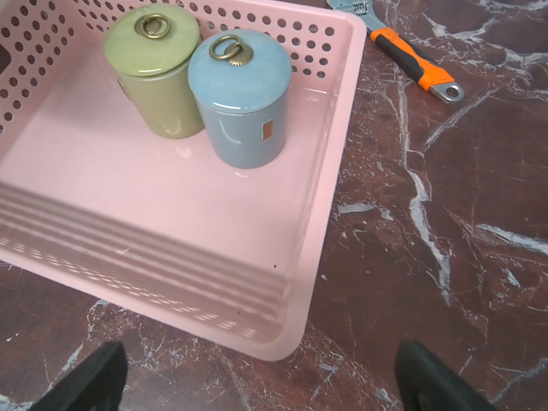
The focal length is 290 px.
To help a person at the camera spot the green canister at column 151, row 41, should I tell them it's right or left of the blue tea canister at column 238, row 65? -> left
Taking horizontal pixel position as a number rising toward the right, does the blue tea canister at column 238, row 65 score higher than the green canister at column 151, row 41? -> yes
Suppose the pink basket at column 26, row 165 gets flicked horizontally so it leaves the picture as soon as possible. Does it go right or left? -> left
